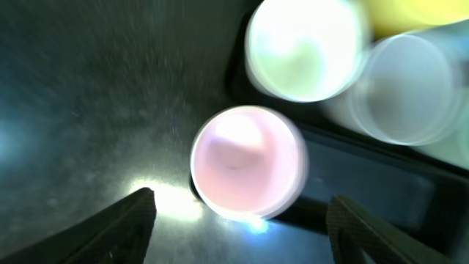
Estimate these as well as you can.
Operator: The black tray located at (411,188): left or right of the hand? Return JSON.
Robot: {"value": "right"}
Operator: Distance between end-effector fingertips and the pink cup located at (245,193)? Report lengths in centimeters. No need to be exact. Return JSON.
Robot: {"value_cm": 9}
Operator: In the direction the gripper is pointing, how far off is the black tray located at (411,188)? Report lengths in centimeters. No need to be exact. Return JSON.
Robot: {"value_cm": 16}
